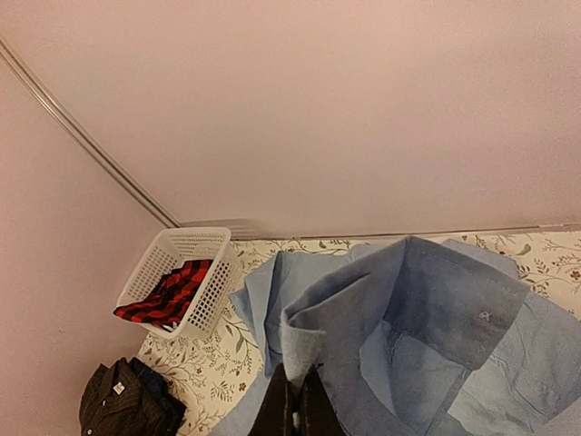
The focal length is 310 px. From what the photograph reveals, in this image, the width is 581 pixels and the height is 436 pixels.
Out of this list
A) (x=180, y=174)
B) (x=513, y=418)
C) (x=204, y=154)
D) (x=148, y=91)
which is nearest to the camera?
(x=513, y=418)

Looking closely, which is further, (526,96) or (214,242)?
(214,242)

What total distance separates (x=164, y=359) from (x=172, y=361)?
0.027m

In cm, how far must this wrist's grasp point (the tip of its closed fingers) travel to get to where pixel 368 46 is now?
32.7

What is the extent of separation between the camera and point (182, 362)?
60.2 cm

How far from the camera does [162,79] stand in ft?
1.460

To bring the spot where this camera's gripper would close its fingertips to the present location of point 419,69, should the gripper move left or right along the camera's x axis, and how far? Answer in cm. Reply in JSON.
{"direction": "right", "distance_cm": 14.0}

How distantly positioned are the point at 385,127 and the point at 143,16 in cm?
38.2

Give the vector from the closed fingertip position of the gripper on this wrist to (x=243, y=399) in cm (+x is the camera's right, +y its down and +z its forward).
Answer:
(-8.5, 26.3, 37.5)

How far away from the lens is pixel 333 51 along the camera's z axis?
320mm

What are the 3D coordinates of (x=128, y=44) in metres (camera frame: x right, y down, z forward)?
(-0.265, -0.280, 0.400)

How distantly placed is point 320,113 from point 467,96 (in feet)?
0.640

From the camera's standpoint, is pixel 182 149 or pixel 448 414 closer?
pixel 448 414

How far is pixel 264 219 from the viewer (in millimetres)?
683

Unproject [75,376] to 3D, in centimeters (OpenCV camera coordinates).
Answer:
(-57.1, 42.1, 60.3)

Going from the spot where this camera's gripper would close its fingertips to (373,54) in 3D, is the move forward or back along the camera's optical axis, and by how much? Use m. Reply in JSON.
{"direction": "forward", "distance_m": 0.212}

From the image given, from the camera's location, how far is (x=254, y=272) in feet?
2.021

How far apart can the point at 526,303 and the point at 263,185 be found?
0.480 meters

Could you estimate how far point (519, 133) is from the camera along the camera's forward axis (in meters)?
0.295

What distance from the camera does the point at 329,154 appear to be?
1.499ft

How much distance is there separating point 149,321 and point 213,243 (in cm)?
23.4

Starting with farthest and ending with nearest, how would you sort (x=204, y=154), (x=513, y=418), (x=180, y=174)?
(x=180, y=174)
(x=204, y=154)
(x=513, y=418)

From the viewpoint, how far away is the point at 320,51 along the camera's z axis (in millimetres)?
325

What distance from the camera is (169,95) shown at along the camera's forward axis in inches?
18.61

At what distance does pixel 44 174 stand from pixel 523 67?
93.3 centimetres

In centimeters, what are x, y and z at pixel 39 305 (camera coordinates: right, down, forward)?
(-61.7, 21.7, 56.0)

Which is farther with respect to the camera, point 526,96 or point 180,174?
point 180,174
